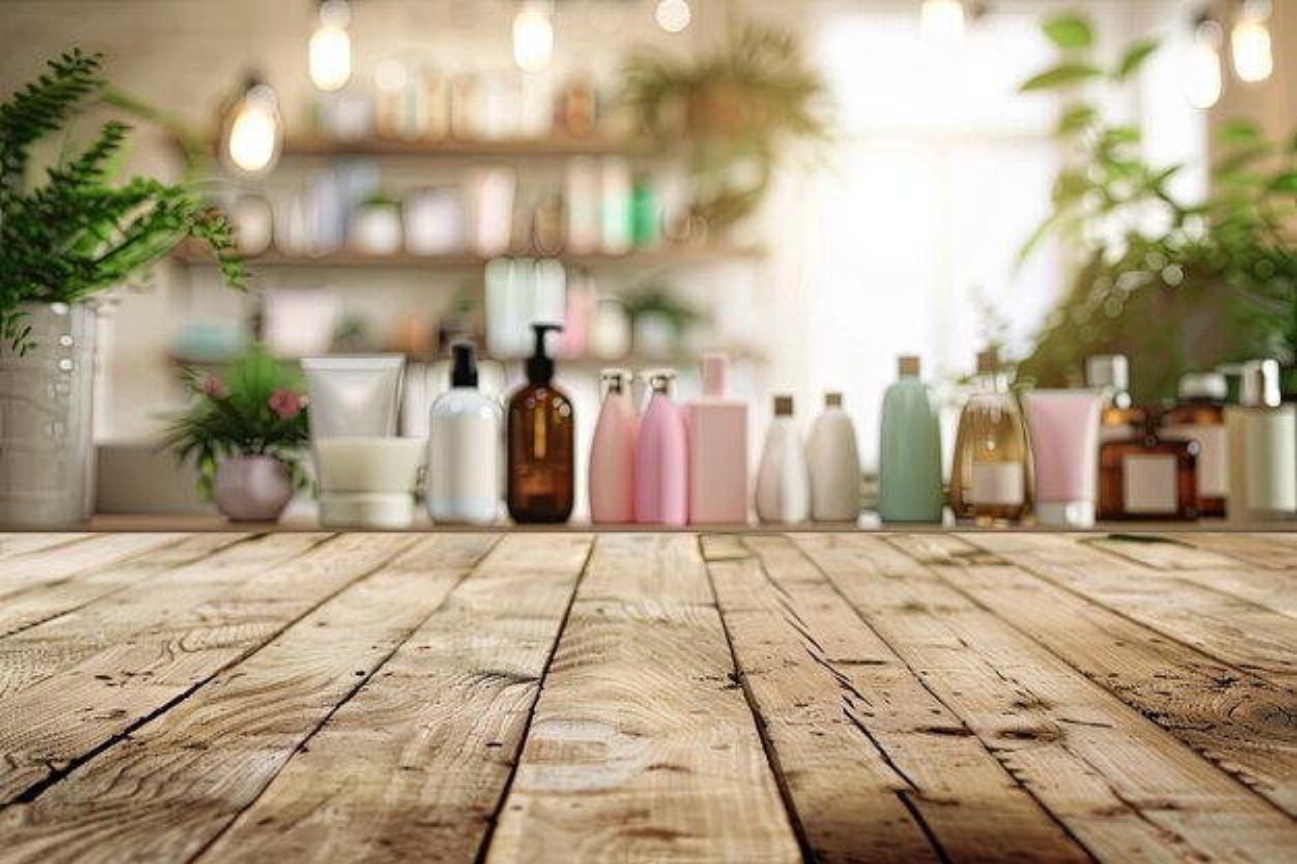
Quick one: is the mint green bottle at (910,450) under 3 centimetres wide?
no
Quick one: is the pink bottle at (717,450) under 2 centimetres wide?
no
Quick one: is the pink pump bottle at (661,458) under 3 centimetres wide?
no
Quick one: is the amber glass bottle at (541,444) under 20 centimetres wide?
yes
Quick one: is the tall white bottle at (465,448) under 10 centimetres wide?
yes
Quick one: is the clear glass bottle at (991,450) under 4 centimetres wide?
no
